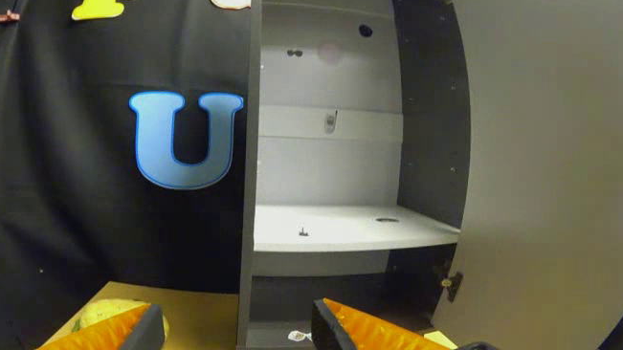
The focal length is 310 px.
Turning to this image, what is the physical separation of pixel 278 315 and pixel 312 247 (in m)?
0.213

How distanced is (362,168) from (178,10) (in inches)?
28.54

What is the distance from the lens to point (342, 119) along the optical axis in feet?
2.222

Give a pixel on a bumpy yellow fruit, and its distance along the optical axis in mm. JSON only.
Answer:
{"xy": [100, 311], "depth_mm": 418}

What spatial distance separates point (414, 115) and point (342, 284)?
17.57 inches

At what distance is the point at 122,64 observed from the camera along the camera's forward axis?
670mm

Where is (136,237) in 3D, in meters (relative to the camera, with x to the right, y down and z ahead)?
(-0.468, 0.204, 0.721)

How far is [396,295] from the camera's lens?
1.920 ft

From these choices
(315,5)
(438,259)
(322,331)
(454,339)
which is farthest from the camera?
(315,5)

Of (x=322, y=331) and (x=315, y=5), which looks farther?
(x=315, y=5)

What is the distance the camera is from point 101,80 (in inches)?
25.71

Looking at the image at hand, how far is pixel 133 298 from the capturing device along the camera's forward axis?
649 mm

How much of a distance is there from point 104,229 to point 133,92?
44.5 cm

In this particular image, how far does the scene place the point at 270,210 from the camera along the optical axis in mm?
593

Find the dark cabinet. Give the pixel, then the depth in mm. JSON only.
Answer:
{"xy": [330, 148], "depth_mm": 684}

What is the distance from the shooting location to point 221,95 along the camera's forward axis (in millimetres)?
757

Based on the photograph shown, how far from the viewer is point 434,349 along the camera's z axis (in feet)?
0.323

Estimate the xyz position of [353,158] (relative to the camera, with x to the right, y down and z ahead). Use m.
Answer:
(0.098, -0.042, 0.699)

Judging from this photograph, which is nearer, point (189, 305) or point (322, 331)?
point (322, 331)
